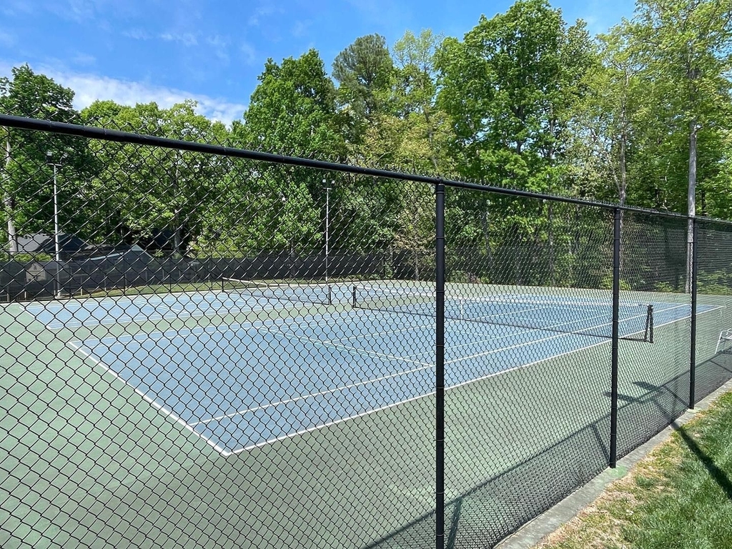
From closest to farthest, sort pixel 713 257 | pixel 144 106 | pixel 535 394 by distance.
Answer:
pixel 535 394 → pixel 713 257 → pixel 144 106

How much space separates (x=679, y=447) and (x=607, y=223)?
25.4ft

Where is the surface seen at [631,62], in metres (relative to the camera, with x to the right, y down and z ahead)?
(12.82, -10.23, 21.19)

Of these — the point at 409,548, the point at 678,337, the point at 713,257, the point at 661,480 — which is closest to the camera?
the point at 409,548

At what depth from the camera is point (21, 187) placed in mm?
1618

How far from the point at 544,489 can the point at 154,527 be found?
2879mm

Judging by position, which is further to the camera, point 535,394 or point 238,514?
point 535,394

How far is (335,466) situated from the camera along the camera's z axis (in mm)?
4164

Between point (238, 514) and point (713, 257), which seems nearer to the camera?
point (238, 514)

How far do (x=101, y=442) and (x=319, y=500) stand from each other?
109 inches

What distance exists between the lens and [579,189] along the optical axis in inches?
1001

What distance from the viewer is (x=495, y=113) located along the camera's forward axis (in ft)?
79.3

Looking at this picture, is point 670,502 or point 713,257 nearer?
point 670,502

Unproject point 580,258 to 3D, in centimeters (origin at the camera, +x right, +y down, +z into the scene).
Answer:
(363, -27, 742)

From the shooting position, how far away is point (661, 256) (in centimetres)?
689

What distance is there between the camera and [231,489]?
368 centimetres

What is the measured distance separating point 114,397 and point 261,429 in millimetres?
2584

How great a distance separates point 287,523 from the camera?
3221 millimetres

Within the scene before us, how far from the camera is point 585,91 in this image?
85.3ft

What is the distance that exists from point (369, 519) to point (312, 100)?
31182 millimetres

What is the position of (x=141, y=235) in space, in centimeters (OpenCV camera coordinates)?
(-120, -21, 235)

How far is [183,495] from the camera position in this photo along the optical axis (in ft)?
11.6

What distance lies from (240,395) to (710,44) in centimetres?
2247
